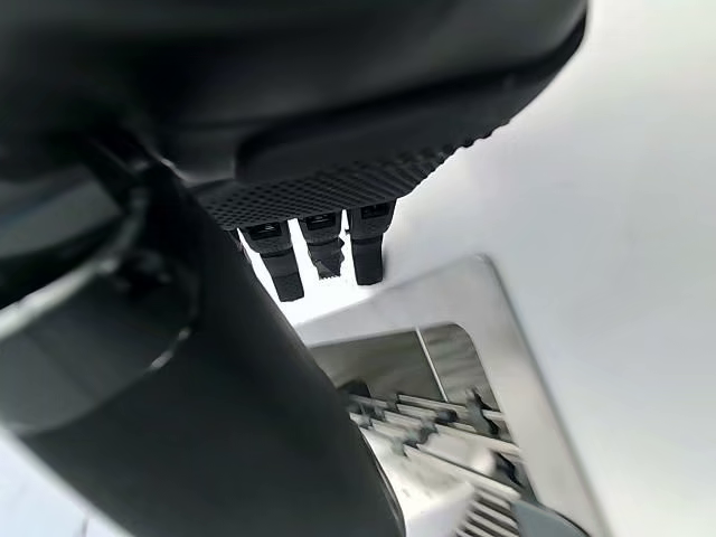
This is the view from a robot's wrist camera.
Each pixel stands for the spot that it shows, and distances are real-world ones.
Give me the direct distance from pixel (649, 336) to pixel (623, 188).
52 millimetres
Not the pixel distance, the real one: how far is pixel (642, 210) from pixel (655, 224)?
6 millimetres
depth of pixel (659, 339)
116 millimetres
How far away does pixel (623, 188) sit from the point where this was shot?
116 millimetres
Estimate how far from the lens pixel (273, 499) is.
58 millimetres
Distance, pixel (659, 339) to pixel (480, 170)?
89 millimetres
